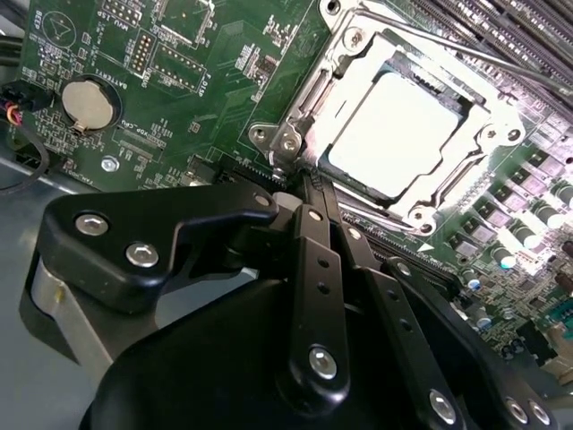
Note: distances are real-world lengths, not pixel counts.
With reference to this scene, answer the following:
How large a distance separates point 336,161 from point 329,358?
0.098m

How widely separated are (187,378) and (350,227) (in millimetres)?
84

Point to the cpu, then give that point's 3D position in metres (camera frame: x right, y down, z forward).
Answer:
[402,134], at (0.048, -0.032, 0.144)

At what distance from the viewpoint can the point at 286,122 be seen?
0.146 meters

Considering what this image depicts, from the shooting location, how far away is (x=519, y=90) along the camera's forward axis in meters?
0.143

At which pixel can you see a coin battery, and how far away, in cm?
[89,102], 14.2 cm

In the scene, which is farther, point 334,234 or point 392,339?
point 334,234

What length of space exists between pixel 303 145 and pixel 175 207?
74 millimetres

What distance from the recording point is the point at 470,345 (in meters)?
0.094

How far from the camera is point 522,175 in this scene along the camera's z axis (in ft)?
0.524

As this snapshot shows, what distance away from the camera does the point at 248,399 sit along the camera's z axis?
6.0 cm

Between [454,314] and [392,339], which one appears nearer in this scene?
[392,339]

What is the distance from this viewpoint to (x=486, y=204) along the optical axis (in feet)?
0.557

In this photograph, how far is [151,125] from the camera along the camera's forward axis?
0.501 feet

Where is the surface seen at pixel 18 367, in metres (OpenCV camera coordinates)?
(-0.173, 0.101, 0.227)

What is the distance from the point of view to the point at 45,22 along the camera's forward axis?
0.133 m

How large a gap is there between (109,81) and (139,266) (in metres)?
0.105

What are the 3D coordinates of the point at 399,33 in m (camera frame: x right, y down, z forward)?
(0.042, -0.066, 0.131)

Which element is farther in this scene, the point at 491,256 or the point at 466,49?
the point at 491,256
